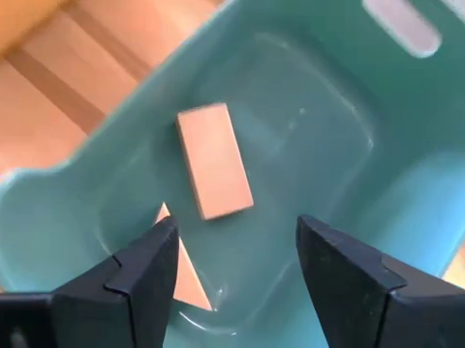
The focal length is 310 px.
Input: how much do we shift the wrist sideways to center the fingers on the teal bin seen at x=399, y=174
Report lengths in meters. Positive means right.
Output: 0.101
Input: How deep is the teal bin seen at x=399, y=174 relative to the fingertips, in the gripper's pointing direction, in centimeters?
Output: 7.8
